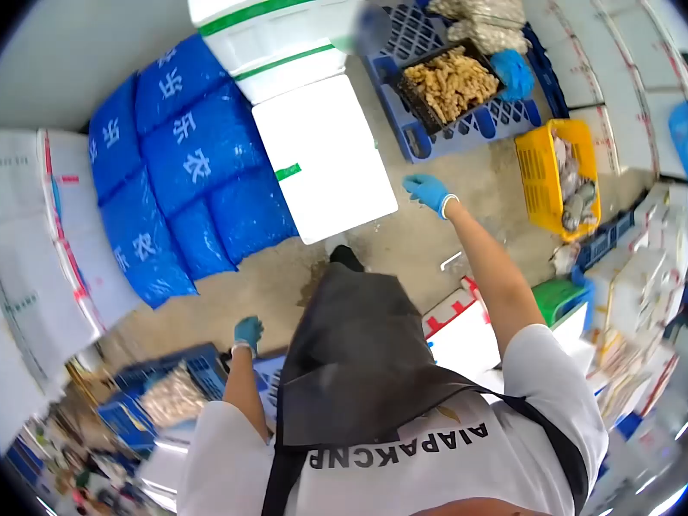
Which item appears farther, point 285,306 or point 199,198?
point 285,306

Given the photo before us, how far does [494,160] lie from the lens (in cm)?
135.0

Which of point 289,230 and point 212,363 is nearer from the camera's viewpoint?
point 289,230

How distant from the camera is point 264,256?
1.29 meters

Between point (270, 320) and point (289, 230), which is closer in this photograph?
point (289, 230)

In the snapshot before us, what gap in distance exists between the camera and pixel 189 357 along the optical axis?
4.109 ft

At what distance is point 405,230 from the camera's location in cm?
139.4

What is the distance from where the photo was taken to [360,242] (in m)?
1.40

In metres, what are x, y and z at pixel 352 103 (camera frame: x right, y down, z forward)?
(0.025, -0.528, 0.798)

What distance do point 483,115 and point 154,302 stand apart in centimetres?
193.2

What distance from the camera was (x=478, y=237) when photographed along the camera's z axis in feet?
1.40

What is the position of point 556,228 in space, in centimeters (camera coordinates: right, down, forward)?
(120.8, -16.9, 114.2)

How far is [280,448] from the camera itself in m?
0.18

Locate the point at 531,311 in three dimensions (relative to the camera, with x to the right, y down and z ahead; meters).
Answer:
(0.281, 0.081, 0.319)

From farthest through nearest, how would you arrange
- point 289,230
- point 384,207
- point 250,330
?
1. point 289,230
2. point 384,207
3. point 250,330

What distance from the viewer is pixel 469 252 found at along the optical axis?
1.479ft

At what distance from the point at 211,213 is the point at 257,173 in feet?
0.88

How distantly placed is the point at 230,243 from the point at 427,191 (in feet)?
2.79

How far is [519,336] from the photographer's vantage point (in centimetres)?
27.6

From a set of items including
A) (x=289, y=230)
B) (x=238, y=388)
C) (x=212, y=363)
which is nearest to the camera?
(x=238, y=388)

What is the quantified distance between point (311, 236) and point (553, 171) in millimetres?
1295

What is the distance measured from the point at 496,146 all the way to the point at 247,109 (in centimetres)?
137.9

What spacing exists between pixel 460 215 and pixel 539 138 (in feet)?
3.92
